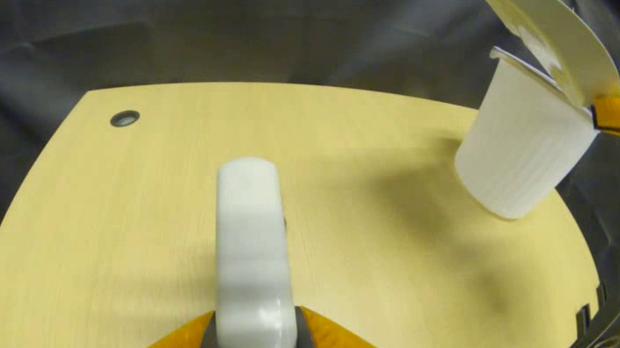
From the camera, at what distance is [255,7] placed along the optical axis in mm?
426

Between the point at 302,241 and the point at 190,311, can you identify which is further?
the point at 302,241

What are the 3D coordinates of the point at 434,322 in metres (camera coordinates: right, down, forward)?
(0.133, 0.160, 0.224)

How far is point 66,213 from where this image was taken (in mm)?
224

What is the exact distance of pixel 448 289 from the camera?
0.834ft

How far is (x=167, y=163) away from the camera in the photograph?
0.309 m

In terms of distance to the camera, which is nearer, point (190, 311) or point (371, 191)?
point (190, 311)

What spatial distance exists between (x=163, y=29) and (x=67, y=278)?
48.1cm

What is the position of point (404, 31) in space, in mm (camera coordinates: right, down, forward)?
(227, -357, 531)

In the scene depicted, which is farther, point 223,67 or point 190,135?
point 223,67

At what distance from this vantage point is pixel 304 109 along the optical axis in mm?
459

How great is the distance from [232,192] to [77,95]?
0.553 m

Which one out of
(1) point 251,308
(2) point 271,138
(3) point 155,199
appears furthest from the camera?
(2) point 271,138

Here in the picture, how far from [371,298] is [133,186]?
0.286 metres

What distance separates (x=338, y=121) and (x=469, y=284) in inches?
12.93

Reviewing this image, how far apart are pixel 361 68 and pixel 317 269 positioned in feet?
1.656

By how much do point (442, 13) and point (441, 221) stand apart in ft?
1.820

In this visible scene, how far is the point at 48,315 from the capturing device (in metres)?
0.141

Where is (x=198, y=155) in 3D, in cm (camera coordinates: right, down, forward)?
(-13.8, -2.8, 32.9)

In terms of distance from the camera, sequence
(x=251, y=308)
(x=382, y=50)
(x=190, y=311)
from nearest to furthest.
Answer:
(x=251, y=308), (x=190, y=311), (x=382, y=50)

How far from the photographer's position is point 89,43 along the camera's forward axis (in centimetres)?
35.6

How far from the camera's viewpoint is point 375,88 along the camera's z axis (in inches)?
24.66

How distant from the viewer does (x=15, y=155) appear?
395mm
